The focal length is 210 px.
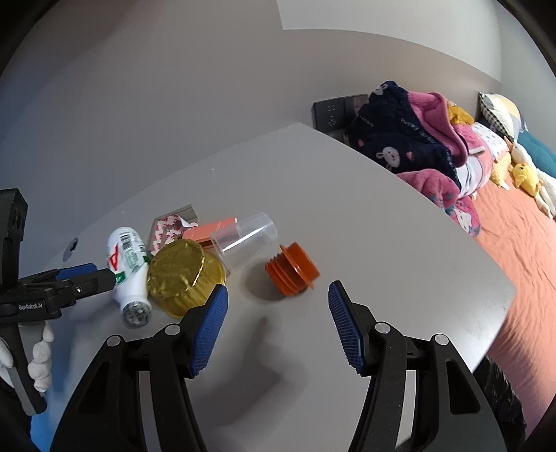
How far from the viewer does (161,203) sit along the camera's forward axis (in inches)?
12.51

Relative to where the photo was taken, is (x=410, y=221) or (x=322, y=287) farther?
(x=410, y=221)

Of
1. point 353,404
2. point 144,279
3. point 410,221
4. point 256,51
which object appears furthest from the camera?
point 256,51

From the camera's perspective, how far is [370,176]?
0.27 metres

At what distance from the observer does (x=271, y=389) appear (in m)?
0.13

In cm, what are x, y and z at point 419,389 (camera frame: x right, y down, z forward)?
(5.7, 6.2, 5.4)

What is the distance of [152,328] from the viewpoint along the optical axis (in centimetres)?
17.8

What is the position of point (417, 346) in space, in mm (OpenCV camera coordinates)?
(59, 48, 68)

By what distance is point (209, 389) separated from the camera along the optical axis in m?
0.14

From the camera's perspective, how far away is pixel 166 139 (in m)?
0.33

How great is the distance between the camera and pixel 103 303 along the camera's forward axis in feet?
0.67

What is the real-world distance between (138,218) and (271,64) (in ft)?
1.23

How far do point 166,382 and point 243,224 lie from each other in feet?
0.57

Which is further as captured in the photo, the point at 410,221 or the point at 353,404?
the point at 410,221

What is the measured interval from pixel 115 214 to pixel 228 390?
0.39 meters

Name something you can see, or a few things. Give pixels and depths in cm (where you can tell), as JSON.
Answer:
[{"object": "red-and-white wrapper", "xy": [170, 226], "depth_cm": 23.1}, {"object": "orange sheet", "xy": [521, 243]}, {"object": "bottle", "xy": [127, 268], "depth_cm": 19.4}, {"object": "salmon box", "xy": [212, 229], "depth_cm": 22.4}, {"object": "orange cap", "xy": [292, 268], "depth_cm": 16.0}, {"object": "black bin bag", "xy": [504, 400]}]

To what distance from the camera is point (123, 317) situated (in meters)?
0.15

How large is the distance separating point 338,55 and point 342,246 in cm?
44.2
